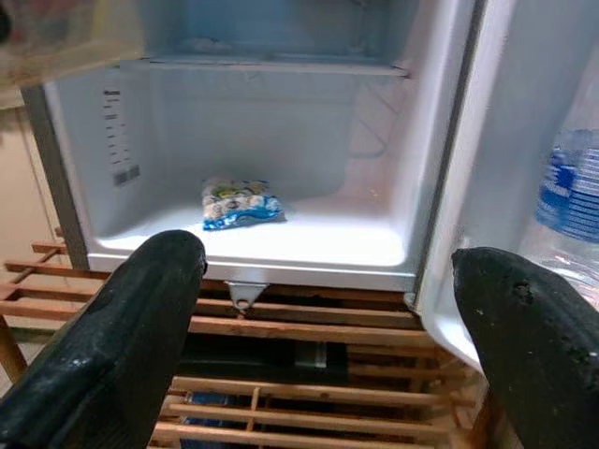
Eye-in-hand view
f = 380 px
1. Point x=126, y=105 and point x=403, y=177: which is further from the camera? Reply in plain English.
Point x=126, y=105, it's more distant.
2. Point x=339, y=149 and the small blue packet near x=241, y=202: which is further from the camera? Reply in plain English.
Point x=339, y=149, it's more distant.
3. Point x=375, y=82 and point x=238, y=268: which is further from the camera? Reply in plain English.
Point x=375, y=82, it's more distant.
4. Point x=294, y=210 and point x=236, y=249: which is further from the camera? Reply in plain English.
Point x=294, y=210, it's more distant.
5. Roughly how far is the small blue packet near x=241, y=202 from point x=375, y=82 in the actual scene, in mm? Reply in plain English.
Roughly 248 mm.
